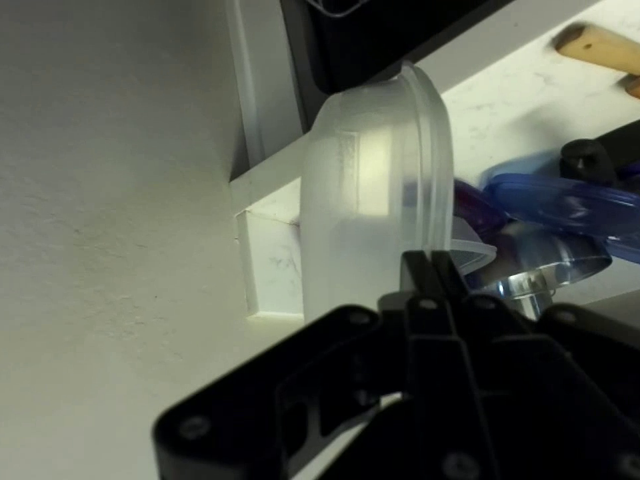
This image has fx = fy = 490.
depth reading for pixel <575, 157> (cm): 46
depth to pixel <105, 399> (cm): 30
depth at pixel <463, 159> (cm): 47
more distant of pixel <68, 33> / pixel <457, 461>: pixel <68, 33>
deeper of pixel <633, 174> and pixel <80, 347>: pixel <633, 174>
